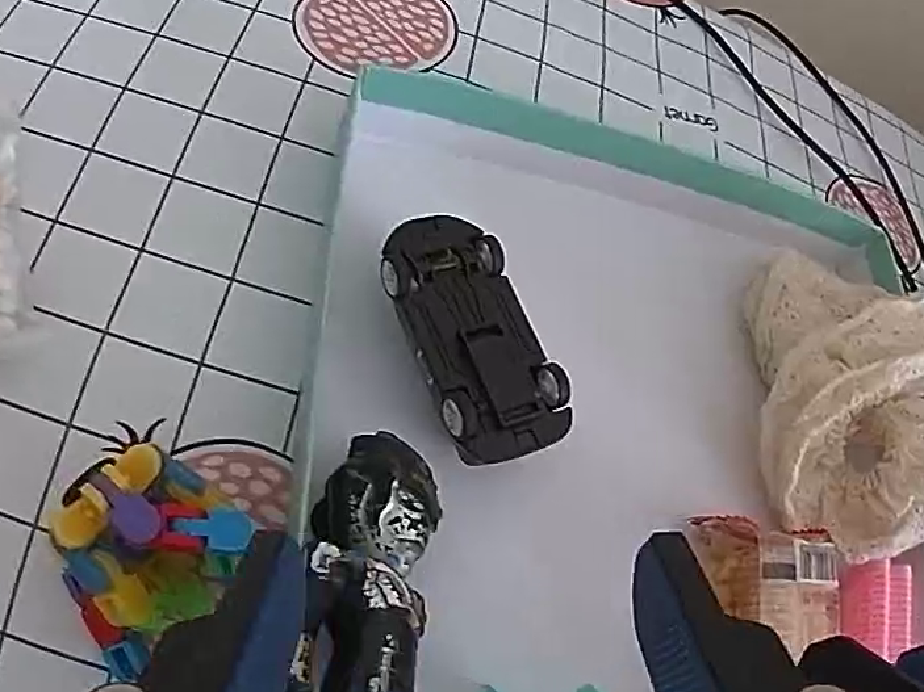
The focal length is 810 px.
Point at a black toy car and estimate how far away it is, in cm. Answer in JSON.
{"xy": [492, 376], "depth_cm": 21.3}
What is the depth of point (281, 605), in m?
0.104
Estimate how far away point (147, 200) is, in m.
0.233
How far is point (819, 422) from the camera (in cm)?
23.8
